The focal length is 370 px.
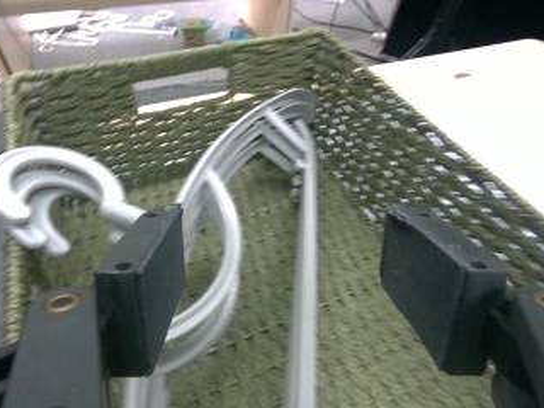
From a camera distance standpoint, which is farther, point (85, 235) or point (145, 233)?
point (85, 235)

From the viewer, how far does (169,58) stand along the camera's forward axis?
0.927 feet

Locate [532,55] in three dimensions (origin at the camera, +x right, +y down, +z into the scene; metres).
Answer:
(0.447, -0.256, 0.650)

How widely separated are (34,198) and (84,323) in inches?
6.15

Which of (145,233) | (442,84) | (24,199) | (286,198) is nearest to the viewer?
(145,233)

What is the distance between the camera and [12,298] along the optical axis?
0.468ft

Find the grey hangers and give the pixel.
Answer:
(269, 160)

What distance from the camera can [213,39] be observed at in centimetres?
191.8

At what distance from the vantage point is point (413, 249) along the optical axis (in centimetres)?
9.0

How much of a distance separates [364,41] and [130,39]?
124.8cm

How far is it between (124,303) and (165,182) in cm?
28.8

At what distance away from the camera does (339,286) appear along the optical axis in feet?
0.953

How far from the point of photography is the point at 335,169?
0.366 meters

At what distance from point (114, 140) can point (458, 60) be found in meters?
0.566

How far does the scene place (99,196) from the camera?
0.201 m

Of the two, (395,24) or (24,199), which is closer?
(24,199)

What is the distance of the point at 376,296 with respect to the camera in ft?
0.943

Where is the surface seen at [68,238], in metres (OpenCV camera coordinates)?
(-0.166, 0.029, 0.293)
